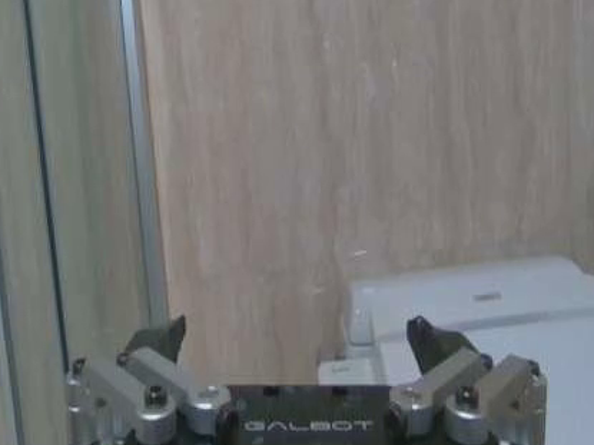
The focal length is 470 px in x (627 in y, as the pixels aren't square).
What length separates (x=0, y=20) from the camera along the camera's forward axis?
52.7cm

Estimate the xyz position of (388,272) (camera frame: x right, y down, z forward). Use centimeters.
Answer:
(18.7, 7.7, 99.1)

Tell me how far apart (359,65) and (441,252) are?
34.1cm

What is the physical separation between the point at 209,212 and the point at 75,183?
0.33 meters

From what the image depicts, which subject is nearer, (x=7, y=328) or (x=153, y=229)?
(x=7, y=328)

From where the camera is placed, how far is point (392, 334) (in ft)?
2.34

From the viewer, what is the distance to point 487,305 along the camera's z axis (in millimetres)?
732

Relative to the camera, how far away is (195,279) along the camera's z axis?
95.6 cm

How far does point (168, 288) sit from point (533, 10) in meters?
0.87

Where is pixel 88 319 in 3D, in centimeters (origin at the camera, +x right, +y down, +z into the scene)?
(-31.4, 10.8, 68.4)

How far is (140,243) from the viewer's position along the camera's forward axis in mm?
926

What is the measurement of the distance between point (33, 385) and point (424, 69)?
0.81 meters

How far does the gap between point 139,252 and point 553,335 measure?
2.373 feet

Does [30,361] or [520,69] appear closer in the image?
[30,361]

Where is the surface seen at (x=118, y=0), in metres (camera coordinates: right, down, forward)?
(-0.351, -0.323, 0.870)

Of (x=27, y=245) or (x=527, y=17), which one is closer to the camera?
(x=27, y=245)

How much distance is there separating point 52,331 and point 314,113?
585 mm

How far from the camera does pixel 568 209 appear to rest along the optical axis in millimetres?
1010

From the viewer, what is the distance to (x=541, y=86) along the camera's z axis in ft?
3.22

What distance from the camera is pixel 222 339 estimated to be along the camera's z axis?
966 millimetres

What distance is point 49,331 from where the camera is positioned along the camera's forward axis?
1.738 ft
